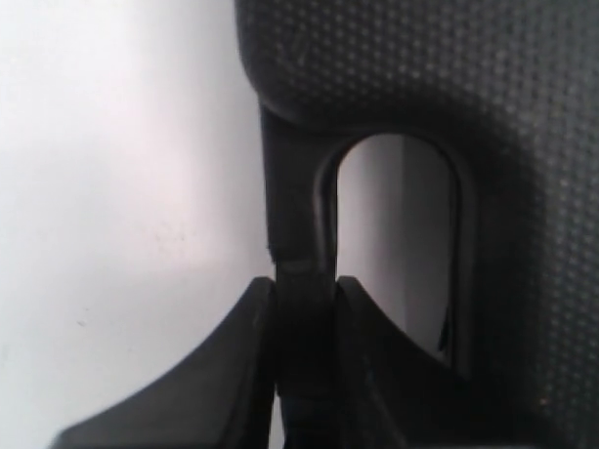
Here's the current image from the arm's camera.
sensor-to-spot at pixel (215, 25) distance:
123 mm
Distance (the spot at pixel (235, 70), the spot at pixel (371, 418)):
94 mm
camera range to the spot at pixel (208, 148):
132 mm
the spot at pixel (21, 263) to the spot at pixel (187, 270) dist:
54 mm
